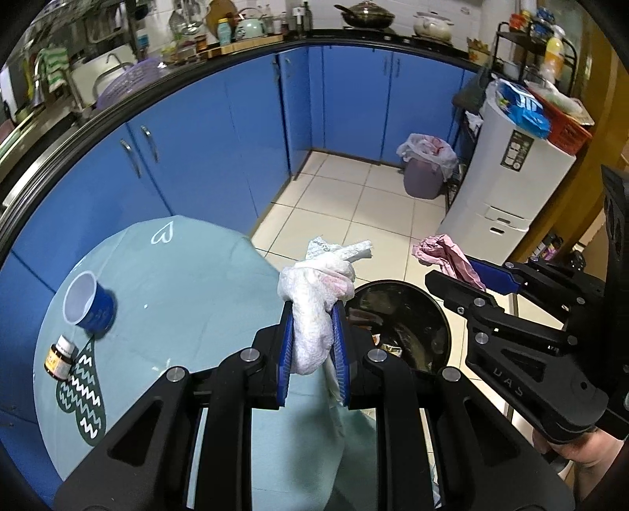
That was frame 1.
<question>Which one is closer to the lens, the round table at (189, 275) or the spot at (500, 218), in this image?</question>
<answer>The round table at (189, 275)</answer>
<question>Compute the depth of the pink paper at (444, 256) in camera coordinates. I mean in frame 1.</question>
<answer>~5.9 inches</answer>
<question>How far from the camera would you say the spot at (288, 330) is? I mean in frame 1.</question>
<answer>~3.7 inches</answer>
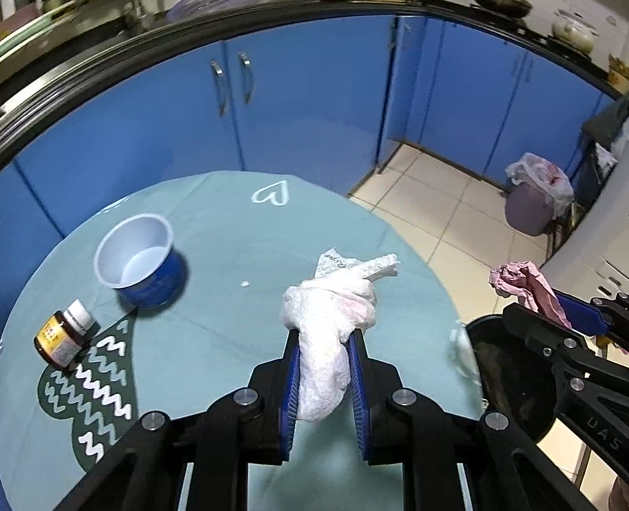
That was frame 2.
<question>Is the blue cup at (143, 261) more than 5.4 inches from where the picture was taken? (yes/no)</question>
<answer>Yes</answer>
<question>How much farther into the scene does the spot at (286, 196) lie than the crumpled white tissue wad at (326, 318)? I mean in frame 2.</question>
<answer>~9.5 inches</answer>
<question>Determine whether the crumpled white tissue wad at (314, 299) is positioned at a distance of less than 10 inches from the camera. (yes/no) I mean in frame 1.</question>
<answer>Yes</answer>
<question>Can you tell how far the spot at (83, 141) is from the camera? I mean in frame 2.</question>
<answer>~11.7 inches</answer>
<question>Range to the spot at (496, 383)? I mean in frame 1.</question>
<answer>~2.7 inches</answer>
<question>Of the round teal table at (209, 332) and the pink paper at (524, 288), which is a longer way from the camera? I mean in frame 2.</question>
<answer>The round teal table</answer>
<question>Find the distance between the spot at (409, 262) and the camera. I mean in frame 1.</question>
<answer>~39.4 inches</answer>
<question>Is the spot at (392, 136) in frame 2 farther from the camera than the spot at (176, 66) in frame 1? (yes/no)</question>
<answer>Yes</answer>
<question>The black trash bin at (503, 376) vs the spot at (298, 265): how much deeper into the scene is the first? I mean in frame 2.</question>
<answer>~7.5 inches</answer>
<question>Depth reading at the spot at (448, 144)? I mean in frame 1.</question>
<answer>~42.6 inches</answer>
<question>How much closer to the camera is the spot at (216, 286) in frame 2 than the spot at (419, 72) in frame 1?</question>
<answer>23.8 inches</answer>
